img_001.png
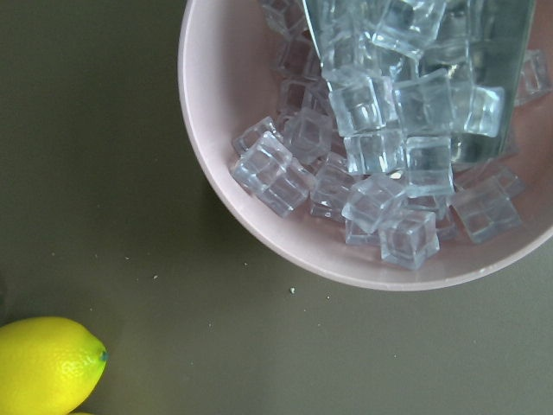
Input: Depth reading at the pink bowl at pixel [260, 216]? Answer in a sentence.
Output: Its depth is about 8.1 inches.
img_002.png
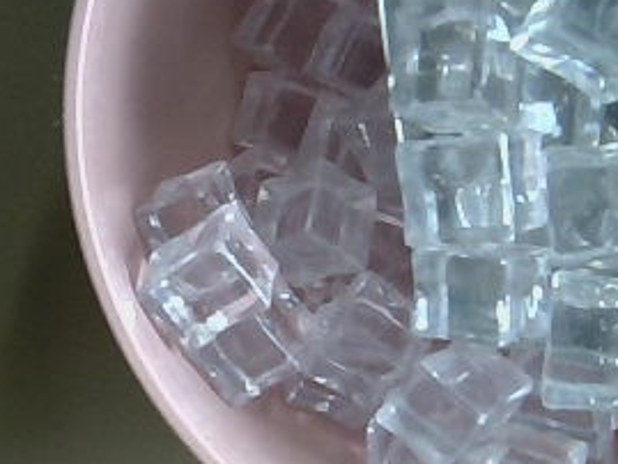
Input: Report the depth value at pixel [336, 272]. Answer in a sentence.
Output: It's roughly 10.3 inches from the lens.
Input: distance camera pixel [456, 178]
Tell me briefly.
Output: Maybe 9.2 inches.
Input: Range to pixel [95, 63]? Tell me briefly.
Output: Close to 8.5 inches.
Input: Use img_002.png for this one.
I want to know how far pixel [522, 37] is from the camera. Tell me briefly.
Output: Roughly 9.2 inches from the viewpoint.
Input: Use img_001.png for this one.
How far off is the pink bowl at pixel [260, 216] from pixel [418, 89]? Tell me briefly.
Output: 3.8 inches or so.
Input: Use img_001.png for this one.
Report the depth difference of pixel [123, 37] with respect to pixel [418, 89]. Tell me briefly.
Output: Estimated 4.0 inches.
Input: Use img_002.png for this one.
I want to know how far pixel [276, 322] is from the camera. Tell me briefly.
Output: About 9.9 inches from the camera.
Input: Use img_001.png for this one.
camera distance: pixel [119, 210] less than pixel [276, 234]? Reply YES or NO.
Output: NO
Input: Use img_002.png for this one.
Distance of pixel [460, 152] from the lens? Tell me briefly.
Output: Approximately 9.1 inches.
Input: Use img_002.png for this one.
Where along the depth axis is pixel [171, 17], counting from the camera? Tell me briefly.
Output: Close to 10.3 inches.
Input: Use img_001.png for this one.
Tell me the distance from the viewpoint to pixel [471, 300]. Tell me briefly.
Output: 11.1 inches, roughly.
